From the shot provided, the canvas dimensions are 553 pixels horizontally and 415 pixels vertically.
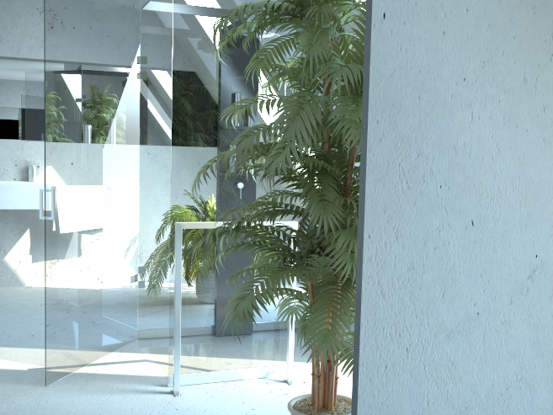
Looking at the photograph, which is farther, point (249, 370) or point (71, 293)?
point (249, 370)

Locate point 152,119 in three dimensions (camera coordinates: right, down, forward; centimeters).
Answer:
(-25, -18, 152)

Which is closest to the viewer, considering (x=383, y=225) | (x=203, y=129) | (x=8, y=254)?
(x=8, y=254)

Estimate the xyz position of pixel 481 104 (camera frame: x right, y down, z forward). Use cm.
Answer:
(48, -24, 174)

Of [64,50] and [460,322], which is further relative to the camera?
[460,322]

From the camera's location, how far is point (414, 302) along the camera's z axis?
1.73 m

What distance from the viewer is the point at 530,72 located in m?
1.78

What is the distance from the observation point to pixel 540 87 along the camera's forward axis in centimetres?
179

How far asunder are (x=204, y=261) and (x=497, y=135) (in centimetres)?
76

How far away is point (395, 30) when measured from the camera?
65.1 inches

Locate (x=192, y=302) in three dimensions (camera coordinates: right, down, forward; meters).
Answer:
(-0.17, 0.20, 1.57)

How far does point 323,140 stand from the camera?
1.64 metres

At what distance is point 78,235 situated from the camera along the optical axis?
149cm

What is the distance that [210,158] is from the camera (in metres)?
1.56

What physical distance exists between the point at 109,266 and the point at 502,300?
946mm

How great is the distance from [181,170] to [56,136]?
0.25m

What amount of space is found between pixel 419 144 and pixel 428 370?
54 cm

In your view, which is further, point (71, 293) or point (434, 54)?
point (434, 54)

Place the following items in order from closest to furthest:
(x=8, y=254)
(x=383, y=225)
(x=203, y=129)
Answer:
1. (x=8, y=254)
2. (x=203, y=129)
3. (x=383, y=225)

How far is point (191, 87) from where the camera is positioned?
1.54 meters

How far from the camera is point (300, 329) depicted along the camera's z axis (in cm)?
166

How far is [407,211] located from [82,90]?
2.46 feet

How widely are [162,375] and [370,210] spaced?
57 cm
